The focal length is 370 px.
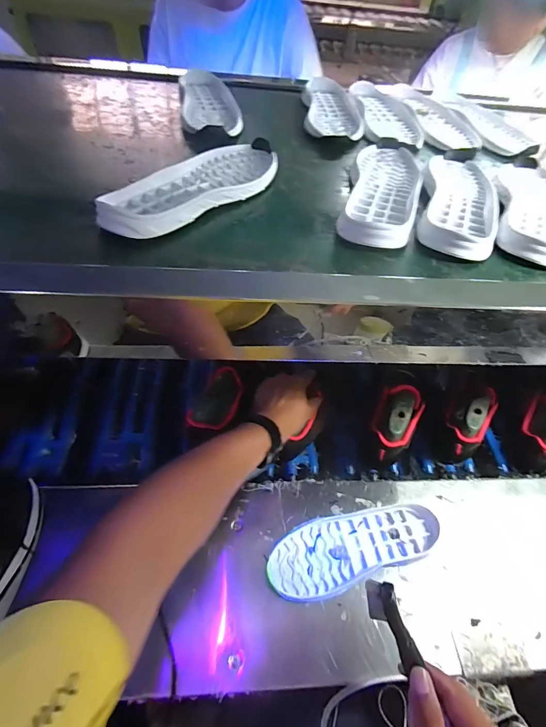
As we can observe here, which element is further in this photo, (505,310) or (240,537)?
(240,537)

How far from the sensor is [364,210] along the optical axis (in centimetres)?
44.7

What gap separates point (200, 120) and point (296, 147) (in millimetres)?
166

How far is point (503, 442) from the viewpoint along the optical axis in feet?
2.216

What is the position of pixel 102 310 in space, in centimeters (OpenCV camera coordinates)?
(-40.6, -12.6, 87.9)

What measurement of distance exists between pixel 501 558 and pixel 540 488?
0.496 ft

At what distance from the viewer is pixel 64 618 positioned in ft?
0.734

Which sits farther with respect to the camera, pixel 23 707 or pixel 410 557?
pixel 410 557

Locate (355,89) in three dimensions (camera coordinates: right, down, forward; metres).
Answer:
(0.163, -0.540, 0.728)

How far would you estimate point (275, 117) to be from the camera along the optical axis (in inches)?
25.84

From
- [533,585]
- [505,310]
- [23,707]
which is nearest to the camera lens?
[23,707]

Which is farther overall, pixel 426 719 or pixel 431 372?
pixel 431 372

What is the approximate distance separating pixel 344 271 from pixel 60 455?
1.773 ft

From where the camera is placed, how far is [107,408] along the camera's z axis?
68.4 centimetres

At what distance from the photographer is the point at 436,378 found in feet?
2.247

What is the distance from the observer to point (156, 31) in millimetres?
1075

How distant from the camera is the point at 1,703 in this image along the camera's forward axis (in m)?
0.182

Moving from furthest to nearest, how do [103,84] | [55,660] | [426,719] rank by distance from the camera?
[103,84]
[426,719]
[55,660]

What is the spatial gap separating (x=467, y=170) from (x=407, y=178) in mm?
115

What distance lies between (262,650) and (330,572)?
0.121 metres

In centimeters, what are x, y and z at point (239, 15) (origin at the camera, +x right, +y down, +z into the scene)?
(-9.7, -100.1, 106.2)

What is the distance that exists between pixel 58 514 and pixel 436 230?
0.622 m

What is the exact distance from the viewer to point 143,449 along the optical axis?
652mm
